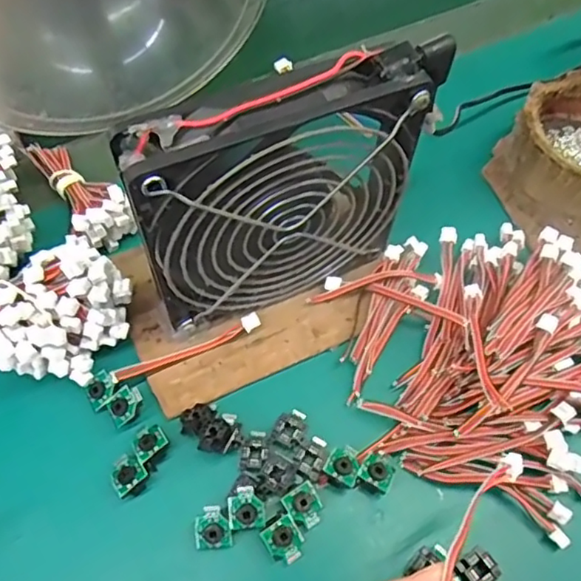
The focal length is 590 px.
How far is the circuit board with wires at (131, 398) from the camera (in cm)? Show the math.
Edges: (112, 418), (255, 312)
True size ≈ 8.6 cm
Size in the image = √((255 - 112)² + (418 - 312)²) = 178 px
Distance = focal length · true size / size in the image = 590 · 8.6 / 178 = 28.5 cm
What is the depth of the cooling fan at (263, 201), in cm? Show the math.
Edges: (110, 151), (456, 47)
True size ≈ 15.8 cm
Size in the image = √((456 - 110)² + (151 - 47)²) = 361 px
Distance = focal length · true size / size in the image = 590 · 15.8 / 361 = 25.8 cm
